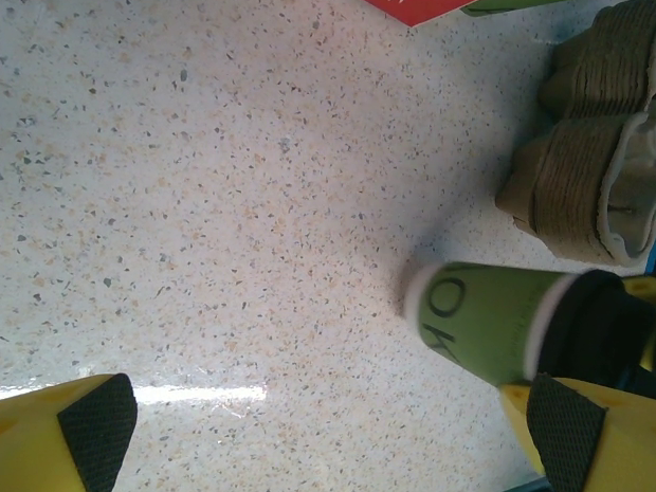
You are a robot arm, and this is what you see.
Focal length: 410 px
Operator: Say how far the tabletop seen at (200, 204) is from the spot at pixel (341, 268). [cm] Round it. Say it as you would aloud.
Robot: ten centimetres
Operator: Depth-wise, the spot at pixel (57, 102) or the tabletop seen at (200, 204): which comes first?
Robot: the spot at pixel (57, 102)
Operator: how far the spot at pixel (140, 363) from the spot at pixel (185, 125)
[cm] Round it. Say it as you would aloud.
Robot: twelve centimetres
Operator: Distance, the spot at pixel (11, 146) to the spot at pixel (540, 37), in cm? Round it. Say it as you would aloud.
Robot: forty centimetres
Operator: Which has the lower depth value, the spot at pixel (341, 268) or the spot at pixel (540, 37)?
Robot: the spot at pixel (341, 268)
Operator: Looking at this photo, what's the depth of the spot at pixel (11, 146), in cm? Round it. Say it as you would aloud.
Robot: sixteen centimetres
